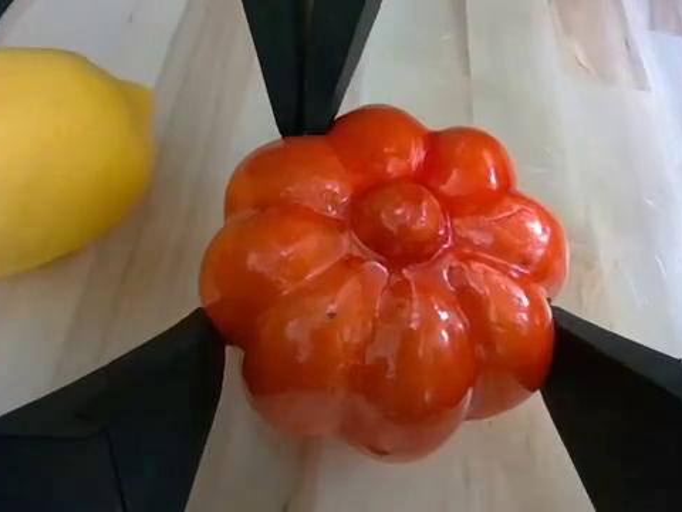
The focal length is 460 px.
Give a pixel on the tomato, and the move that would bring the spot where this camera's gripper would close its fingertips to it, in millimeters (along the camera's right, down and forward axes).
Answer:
[382,278], offset (-5, -14, -27)

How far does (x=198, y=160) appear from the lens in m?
0.154

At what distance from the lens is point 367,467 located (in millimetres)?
117

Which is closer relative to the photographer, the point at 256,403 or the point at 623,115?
the point at 256,403

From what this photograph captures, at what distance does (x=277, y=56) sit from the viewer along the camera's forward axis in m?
0.094

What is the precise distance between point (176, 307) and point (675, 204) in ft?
0.596

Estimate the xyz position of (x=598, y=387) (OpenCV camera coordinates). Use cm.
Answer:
(4.6, 2.3, 8.2)

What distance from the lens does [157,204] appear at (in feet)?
0.473

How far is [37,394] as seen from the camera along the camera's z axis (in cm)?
11.5

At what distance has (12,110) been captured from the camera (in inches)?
3.78

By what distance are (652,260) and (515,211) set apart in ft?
0.338

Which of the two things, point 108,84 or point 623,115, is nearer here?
point 108,84

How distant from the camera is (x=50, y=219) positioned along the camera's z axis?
0.365ft

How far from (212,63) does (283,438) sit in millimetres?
137

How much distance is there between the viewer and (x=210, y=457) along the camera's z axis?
114mm

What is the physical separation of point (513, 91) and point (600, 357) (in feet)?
0.467

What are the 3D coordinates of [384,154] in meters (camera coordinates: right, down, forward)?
(0.008, -0.020, 0.091)

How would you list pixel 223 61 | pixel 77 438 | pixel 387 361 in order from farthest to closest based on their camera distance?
1. pixel 223 61
2. pixel 387 361
3. pixel 77 438
